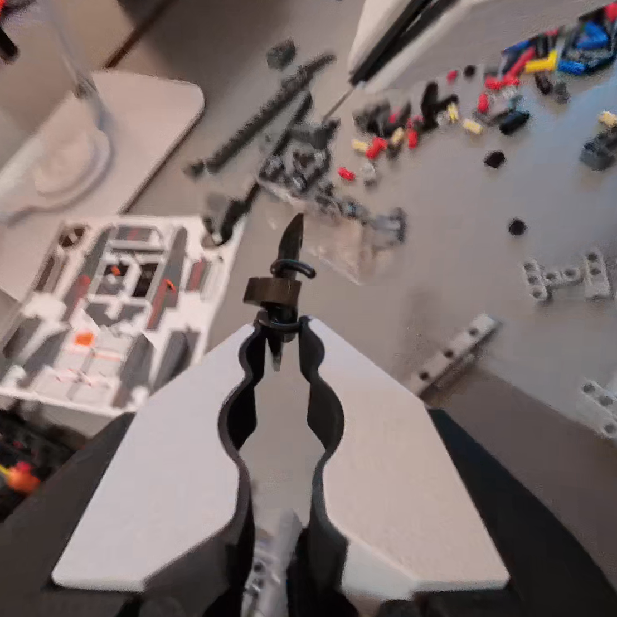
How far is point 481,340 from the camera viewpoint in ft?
0.729

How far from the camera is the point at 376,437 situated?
8.5 centimetres

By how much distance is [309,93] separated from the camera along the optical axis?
0.351 metres

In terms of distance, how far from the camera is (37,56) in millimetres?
531

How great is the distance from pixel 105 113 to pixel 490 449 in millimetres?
420

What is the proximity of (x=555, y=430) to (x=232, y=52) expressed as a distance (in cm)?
39.0

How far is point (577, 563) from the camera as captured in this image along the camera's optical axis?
6.3cm

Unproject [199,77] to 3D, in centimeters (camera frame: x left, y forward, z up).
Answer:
(9.6, 41.4, 19.2)

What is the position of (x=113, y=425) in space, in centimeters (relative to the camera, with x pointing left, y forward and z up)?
(4.0, 8.6, -2.4)

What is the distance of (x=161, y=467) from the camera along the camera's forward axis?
76 millimetres

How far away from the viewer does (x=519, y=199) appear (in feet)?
0.863

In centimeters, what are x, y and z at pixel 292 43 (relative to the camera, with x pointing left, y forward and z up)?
(1.5, 38.5, 20.0)

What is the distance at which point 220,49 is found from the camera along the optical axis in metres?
0.426

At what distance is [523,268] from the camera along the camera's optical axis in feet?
0.762

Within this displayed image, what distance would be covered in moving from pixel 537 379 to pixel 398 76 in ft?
0.519
